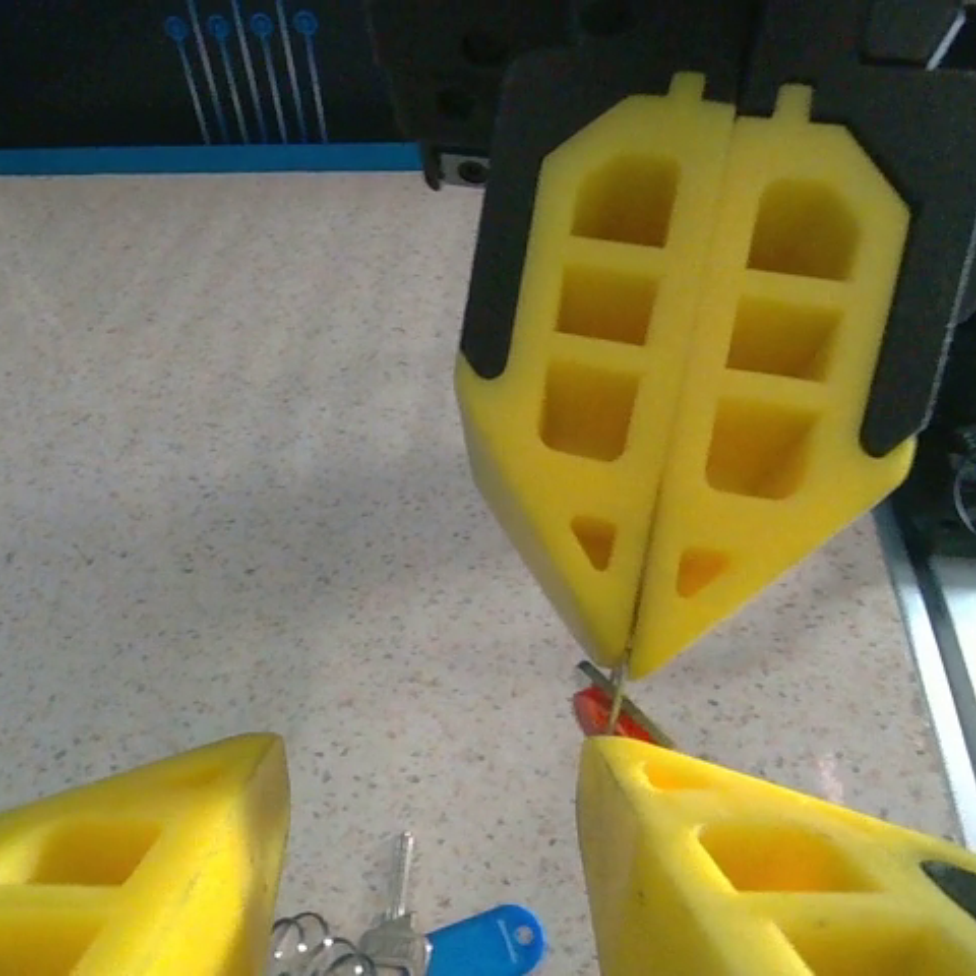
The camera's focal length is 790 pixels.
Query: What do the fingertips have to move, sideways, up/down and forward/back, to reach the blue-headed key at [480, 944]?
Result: right by 0.7 inches / down by 7.3 inches / forward by 3.9 inches
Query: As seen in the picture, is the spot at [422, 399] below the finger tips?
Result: no
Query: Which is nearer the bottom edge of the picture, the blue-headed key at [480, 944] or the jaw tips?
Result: the blue-headed key at [480, 944]
